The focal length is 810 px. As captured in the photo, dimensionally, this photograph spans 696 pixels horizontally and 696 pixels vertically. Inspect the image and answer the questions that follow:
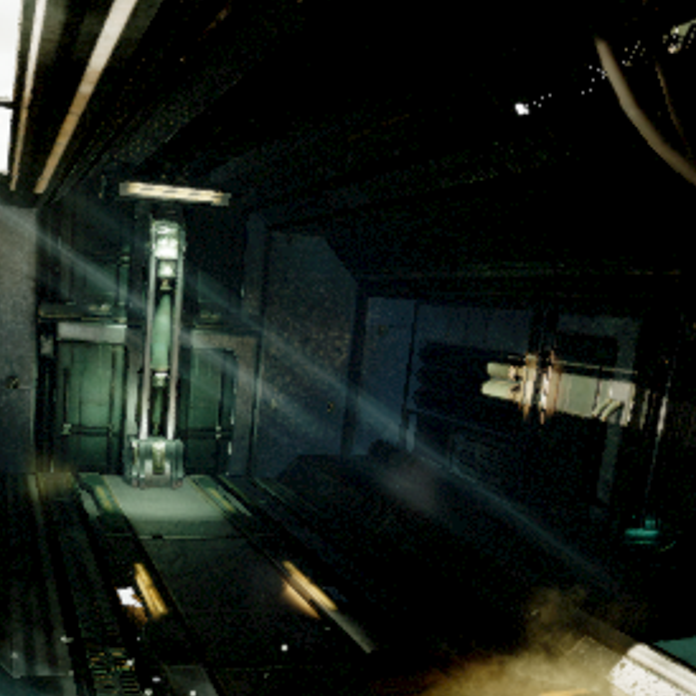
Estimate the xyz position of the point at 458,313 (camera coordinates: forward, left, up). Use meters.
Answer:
(13.36, -1.58, 0.43)

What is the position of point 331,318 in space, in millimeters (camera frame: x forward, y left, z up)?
(14045, 383, 416)

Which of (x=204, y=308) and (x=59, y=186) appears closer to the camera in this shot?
(x=59, y=186)

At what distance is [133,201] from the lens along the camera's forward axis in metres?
12.6

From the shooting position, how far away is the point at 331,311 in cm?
1403

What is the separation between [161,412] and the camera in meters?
12.6

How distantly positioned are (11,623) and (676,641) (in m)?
5.63

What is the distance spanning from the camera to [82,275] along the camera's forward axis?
40.5 ft

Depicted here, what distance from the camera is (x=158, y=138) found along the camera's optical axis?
11.1 metres

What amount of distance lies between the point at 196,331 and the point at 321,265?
2.35m

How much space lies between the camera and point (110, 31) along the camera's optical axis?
12.4 ft

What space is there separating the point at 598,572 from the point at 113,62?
6.99 metres

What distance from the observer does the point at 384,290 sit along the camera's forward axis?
44.2 feet

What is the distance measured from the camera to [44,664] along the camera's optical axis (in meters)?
5.80

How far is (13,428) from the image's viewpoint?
11995mm

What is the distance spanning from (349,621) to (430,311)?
7.43m

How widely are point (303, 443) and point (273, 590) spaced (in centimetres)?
587

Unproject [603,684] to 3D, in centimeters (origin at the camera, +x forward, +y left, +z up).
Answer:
(668, -202, -275)

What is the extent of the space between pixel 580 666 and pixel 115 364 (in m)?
8.37
